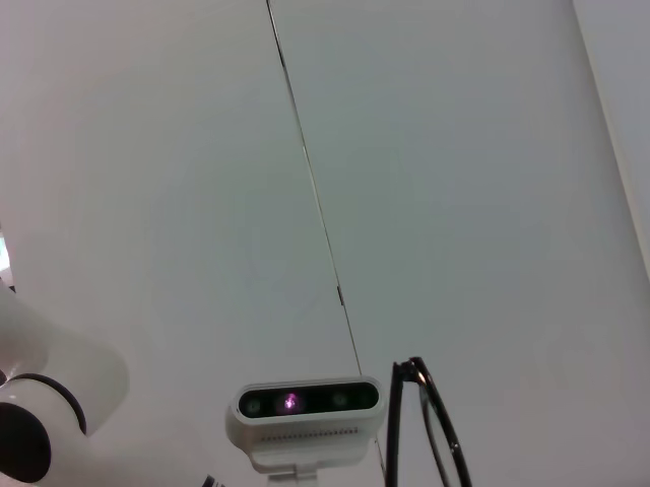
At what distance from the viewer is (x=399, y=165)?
0.784 metres

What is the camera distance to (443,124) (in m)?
0.789

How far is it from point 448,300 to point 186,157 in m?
0.378

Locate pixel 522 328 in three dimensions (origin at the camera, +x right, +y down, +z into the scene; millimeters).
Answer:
(245, 107, 794)

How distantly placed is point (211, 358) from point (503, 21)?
1.838 ft

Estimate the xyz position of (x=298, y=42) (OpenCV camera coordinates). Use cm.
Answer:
(-4.3, -25.6, 77.9)

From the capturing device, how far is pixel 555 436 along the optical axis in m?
0.802

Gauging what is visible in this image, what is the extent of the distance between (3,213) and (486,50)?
63.4 cm

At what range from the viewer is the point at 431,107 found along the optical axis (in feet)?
2.586

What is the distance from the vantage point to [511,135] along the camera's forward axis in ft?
2.596

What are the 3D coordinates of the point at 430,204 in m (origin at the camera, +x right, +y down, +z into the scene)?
(0.126, -0.052, 0.789)

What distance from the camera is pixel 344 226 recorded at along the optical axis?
78.6 centimetres

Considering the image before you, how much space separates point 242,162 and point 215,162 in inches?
1.29

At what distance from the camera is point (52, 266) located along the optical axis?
0.757m

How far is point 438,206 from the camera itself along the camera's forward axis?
2.590ft

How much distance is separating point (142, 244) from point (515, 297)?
47.5 cm

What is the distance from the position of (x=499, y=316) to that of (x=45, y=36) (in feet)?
2.179

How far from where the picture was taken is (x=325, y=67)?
78.0 centimetres
